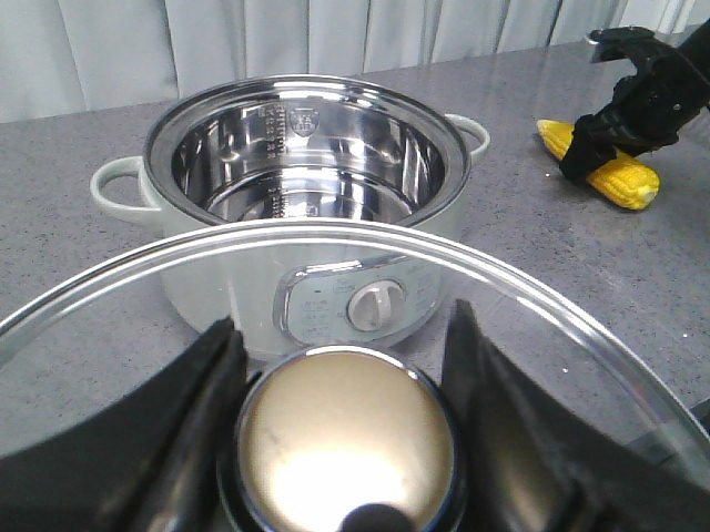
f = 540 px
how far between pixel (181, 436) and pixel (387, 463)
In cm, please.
around 3.3 cm

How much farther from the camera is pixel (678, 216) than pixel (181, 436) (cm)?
around 51.2 cm

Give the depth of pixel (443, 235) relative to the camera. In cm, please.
around 36.4 cm

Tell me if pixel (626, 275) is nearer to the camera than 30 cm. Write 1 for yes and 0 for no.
0

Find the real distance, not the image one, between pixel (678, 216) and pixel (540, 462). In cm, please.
around 61.3 cm

